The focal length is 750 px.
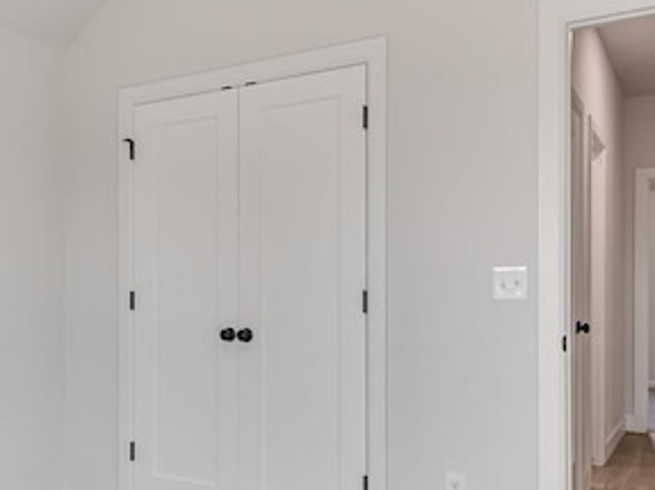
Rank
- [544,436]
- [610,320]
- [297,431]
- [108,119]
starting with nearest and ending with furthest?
[544,436] < [297,431] < [108,119] < [610,320]

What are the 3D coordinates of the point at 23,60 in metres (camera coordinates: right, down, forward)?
(-1.46, -0.88, 3.58)

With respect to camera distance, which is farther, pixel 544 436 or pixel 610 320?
pixel 610 320

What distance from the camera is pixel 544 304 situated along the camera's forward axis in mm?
2603

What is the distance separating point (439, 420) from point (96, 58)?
237cm

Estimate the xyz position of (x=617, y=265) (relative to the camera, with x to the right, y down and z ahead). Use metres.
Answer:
(2.10, 0.17, 5.79)

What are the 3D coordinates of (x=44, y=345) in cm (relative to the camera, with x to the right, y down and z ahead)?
(-141, 50, 359)

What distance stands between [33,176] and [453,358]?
220cm

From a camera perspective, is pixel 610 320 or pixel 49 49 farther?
pixel 610 320

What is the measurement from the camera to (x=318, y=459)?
302cm

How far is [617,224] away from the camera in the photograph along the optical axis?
588 cm

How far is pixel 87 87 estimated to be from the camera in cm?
371

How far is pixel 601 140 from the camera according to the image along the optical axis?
16.1 ft

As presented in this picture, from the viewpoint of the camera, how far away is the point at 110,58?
12.0ft

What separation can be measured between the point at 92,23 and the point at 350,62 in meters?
1.46

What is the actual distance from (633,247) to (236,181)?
4167 millimetres

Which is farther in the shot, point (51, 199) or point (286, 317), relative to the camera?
point (51, 199)

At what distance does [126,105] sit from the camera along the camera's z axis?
141 inches

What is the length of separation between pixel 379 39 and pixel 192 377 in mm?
1633

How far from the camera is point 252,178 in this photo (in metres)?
3.23

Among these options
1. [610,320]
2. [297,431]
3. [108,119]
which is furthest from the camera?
[610,320]

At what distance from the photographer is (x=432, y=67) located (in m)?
2.88

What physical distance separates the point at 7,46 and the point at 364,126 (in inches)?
70.0
